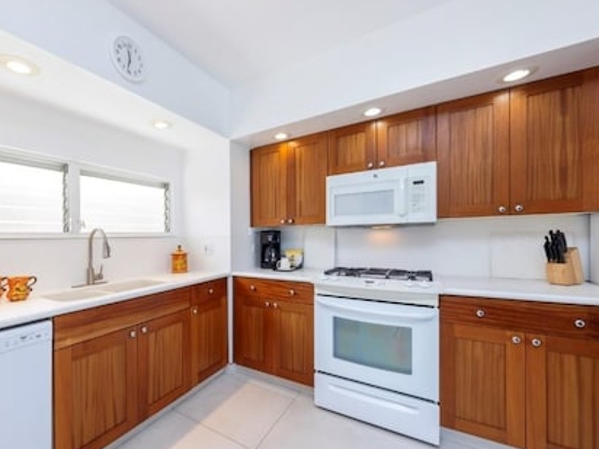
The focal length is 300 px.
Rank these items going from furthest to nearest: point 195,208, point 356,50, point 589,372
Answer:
point 195,208, point 356,50, point 589,372

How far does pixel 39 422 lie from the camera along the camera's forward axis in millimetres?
1113

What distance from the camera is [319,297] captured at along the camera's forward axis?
2.20m

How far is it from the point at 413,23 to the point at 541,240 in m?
1.63

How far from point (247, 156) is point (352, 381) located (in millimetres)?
2132

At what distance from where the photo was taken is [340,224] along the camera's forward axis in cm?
246

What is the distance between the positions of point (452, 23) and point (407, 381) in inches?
83.5

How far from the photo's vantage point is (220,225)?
2.68 metres

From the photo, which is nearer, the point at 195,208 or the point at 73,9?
the point at 73,9

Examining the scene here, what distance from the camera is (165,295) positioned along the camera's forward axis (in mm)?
1890

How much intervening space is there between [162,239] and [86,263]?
2.46 ft

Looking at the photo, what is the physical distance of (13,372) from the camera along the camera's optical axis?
3.39 ft

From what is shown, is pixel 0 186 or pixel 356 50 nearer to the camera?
pixel 0 186

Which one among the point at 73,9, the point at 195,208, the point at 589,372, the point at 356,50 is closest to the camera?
the point at 73,9

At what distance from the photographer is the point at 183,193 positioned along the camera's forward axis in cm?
290

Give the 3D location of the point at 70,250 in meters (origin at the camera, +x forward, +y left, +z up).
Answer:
(1.84, 1.65, -0.19)

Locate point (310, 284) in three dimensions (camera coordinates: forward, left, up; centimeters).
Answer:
(228, -3, -46)

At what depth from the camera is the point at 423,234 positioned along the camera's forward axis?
2.60 metres

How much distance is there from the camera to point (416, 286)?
1980 mm

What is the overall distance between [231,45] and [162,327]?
2.04 meters

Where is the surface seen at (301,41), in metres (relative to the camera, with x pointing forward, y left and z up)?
(2.22, 0.04, 1.26)

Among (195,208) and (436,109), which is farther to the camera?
(195,208)

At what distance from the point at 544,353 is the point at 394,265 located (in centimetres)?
107
